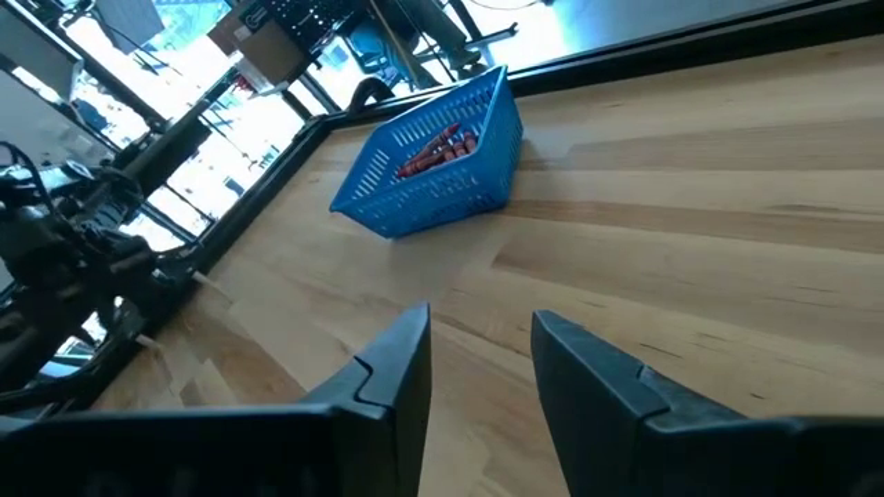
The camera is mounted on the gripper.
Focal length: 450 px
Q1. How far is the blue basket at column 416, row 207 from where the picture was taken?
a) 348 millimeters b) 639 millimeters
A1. a

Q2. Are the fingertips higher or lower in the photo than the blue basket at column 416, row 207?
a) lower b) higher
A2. a

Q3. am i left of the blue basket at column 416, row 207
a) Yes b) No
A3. b

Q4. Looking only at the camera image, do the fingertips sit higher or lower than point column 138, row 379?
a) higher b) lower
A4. a

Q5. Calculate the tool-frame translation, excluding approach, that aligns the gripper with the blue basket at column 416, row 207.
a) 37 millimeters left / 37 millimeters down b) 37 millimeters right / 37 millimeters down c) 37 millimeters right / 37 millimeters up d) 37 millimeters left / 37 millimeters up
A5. a

